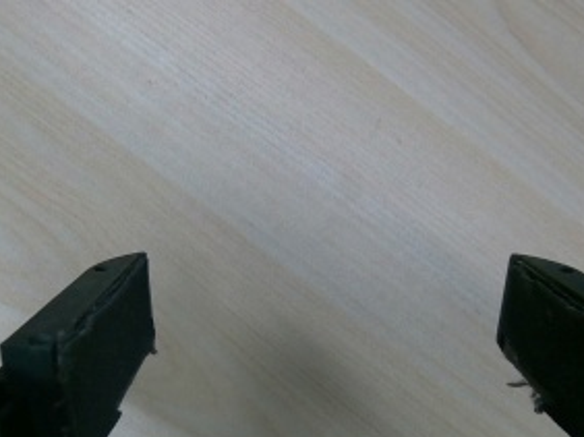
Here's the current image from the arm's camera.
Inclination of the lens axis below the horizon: 72°
